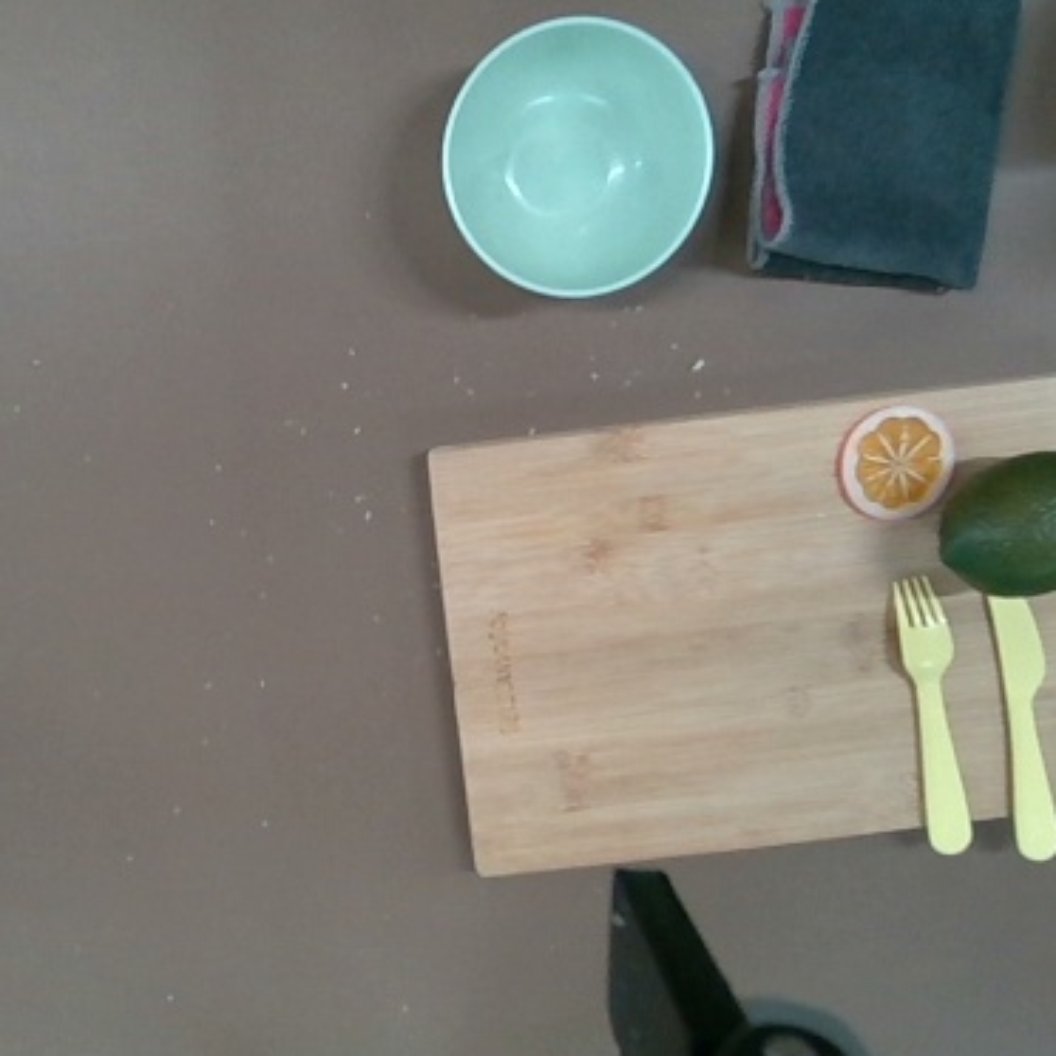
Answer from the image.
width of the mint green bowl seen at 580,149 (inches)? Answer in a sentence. Side to side, the width of the mint green bowl seen at 580,149 is about 4.6 in.
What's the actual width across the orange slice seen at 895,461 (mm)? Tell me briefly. The orange slice seen at 895,461 measures 57 mm across.
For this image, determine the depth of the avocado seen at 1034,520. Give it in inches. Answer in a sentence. Seen from the camera, the avocado seen at 1034,520 lies at a depth of 19.5 in.
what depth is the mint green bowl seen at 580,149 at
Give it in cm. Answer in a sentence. The mint green bowl seen at 580,149 lies at roughly 51.9 cm from the camera.
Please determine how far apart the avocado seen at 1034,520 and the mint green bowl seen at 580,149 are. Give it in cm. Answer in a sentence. The estimated distance from the mint green bowl seen at 580,149 to the avocado seen at 1034,520 is 26.9 cm.
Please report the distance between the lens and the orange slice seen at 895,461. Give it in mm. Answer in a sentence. From the lens, the orange slice seen at 895,461 is about 544 mm away.
